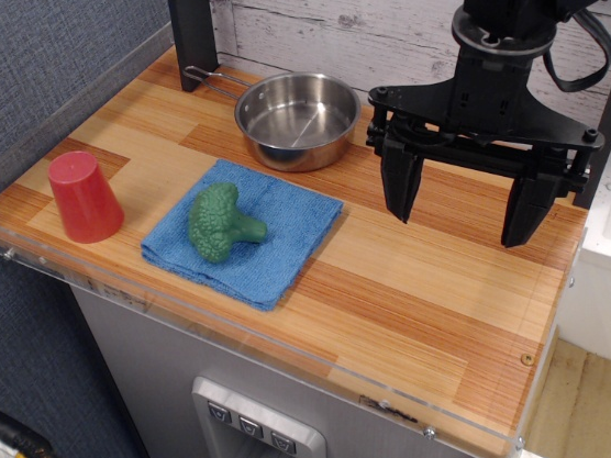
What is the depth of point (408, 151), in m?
0.303
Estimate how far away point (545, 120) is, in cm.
29.2
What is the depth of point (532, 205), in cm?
30.1
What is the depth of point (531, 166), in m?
0.297
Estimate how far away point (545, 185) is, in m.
0.290
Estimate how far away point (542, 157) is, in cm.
29.5
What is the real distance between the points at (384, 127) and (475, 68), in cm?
6.0
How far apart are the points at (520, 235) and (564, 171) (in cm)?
3.8
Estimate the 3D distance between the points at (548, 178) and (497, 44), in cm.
7.0
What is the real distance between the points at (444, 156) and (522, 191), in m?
0.039
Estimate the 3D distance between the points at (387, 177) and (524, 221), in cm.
6.7
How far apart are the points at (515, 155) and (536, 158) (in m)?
0.009
